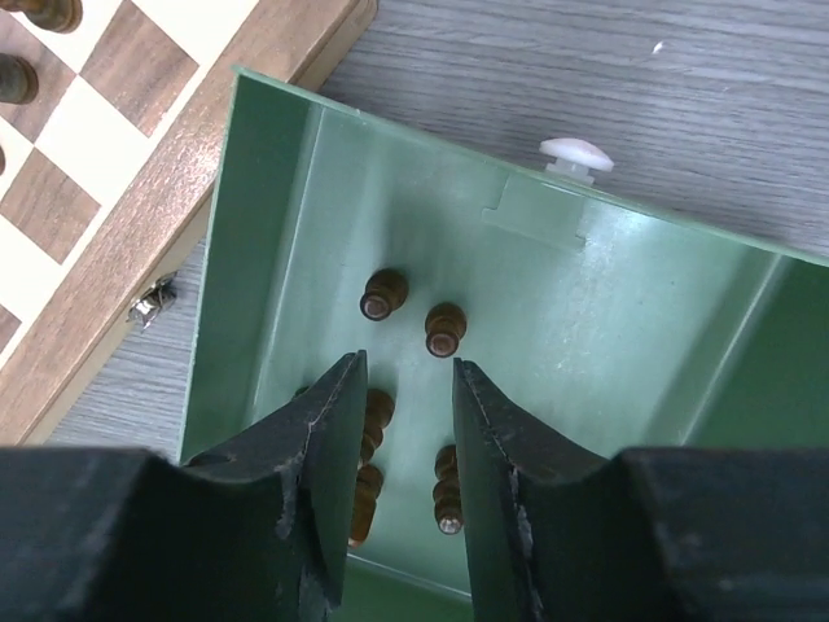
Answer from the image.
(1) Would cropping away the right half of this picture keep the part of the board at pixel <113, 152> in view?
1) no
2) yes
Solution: 2)
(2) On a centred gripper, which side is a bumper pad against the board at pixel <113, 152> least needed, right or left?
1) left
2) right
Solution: 2)
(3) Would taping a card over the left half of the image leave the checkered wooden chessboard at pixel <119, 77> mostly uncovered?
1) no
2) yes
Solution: 1)
